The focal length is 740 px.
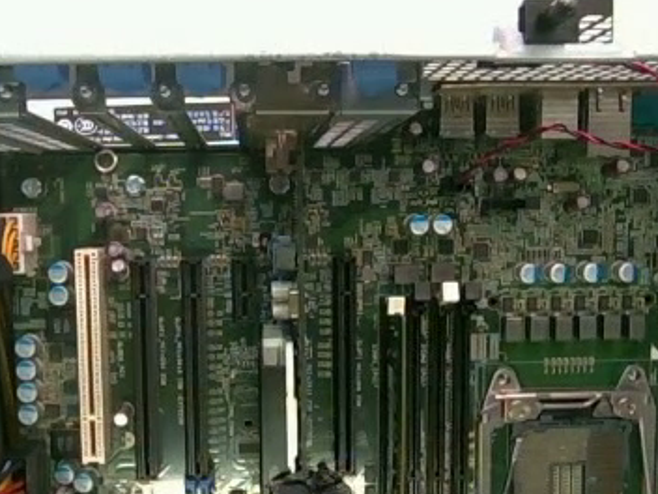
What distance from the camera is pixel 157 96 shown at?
0.615 feet

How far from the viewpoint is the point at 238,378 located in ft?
0.99

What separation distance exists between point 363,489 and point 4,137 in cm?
19.7

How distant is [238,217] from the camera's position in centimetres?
29.9

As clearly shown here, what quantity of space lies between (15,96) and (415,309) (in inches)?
6.80

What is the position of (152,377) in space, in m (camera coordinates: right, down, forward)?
(-0.072, 0.053, 0.294)

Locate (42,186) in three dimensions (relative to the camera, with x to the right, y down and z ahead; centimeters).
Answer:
(-11.6, -2.5, 29.1)

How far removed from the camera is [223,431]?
30.2 cm

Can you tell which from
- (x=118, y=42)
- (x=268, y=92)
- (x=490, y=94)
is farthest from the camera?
(x=490, y=94)

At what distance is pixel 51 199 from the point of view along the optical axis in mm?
291

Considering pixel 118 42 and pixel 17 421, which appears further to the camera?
pixel 17 421

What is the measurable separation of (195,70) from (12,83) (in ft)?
0.16

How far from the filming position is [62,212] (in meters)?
0.29

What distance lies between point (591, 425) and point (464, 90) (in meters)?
0.15

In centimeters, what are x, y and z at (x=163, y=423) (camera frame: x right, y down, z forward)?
(-6.9, 7.3, 29.8)

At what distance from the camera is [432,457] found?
0.31 m

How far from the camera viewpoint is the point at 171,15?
148 mm

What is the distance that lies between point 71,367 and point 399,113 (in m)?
0.18

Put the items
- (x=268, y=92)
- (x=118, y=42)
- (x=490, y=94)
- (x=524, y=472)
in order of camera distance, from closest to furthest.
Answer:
1. (x=118, y=42)
2. (x=268, y=92)
3. (x=490, y=94)
4. (x=524, y=472)

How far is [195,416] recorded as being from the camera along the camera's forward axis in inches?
11.79

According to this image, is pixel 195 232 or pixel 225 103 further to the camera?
pixel 195 232

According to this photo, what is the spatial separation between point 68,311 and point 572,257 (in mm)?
209

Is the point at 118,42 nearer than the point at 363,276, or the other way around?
the point at 118,42
